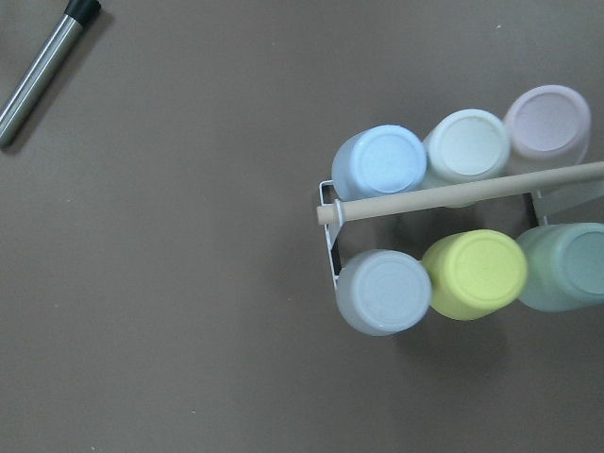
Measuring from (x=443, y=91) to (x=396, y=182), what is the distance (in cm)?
21.6

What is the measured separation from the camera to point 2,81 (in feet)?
1.52

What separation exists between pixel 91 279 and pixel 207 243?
0.12 m

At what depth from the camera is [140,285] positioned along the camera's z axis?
1.412ft

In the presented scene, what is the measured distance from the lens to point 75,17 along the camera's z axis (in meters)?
0.46

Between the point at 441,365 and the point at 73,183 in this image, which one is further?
the point at 73,183

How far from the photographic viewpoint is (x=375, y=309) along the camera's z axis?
0.892ft

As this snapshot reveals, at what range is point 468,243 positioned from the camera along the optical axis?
0.28 meters

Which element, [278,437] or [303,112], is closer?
[278,437]

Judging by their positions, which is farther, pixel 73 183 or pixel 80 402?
pixel 73 183

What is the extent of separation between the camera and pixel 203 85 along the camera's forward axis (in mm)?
461

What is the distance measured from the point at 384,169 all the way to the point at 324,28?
254 mm

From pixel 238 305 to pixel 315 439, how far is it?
0.14 metres

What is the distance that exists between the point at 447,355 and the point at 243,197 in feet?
0.83

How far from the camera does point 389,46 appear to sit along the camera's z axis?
46.5cm

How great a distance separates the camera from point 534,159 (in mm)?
301

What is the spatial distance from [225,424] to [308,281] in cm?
15.4

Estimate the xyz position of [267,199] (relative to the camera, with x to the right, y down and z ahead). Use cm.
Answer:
(-3.5, -3.0, 44.1)

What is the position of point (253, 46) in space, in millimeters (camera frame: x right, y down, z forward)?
(-52, -194, 467)

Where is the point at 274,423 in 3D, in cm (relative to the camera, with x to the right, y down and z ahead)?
(-2.7, 18.2, 41.1)

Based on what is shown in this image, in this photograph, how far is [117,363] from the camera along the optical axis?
420 millimetres
